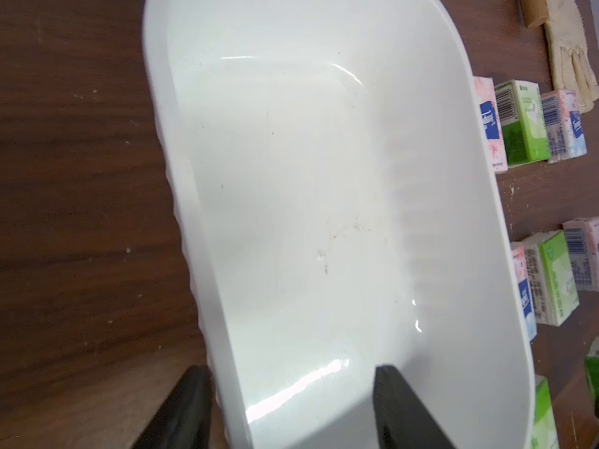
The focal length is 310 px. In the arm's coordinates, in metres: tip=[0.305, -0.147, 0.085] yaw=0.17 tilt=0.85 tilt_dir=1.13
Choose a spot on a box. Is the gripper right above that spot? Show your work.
Box: at (518, 94)
Where the gripper would land: (226, 332)
Error right in the picture ≈ 0.265 m
Error up in the picture ≈ 0.174 m
Picture right, in the arm's axes = (cos(yaw), sin(yaw)) = (cos(0.17), sin(0.17)) = (0.986, 0.169)
Picture up, in the arm's axes = (-sin(yaw), cos(yaw)) = (-0.169, 0.986)
Move = error right · picture right + error up · picture up = 0.265 · (0.986, 0.169) + 0.174 · (-0.169, 0.986) = (0.232, 0.216) m
New position = tip + move = (0.305, -0.147) + (0.232, 0.216) = (0.537, 0.069) m
Length of the move = √(0.232² + 0.216²) = 0.317 m
Lined up (within 0.02 m)? 0.317 ≥ 0.02, so no
